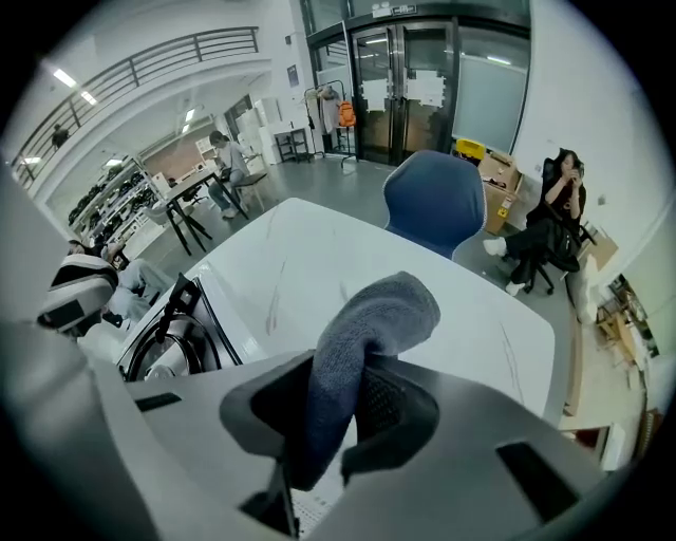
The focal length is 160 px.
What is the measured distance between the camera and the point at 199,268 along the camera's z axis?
30.9cm

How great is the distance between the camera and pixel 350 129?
8.029 feet

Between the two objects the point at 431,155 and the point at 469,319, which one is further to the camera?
the point at 431,155

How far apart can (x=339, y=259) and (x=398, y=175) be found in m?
0.573

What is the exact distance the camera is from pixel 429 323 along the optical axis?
93 mm

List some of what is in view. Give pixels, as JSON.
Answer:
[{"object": "cloth", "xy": [363, 328]}, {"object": "stove", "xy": [169, 338]}]

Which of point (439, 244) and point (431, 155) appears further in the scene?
point (439, 244)

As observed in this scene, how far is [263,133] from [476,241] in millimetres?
4652

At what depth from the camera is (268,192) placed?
7.609 ft

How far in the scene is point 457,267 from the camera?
0.754 ft

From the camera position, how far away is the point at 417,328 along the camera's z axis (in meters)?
0.093

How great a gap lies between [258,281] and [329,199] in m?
1.971

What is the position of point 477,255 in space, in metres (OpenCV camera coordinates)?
(1.335, -0.170, 1.174)

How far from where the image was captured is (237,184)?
1710 millimetres

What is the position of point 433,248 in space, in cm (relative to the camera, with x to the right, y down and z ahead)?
(47.3, -11.7, 67.8)

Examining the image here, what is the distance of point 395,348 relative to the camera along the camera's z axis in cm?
9.3

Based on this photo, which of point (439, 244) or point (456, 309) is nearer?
point (456, 309)

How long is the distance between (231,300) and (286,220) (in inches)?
8.76
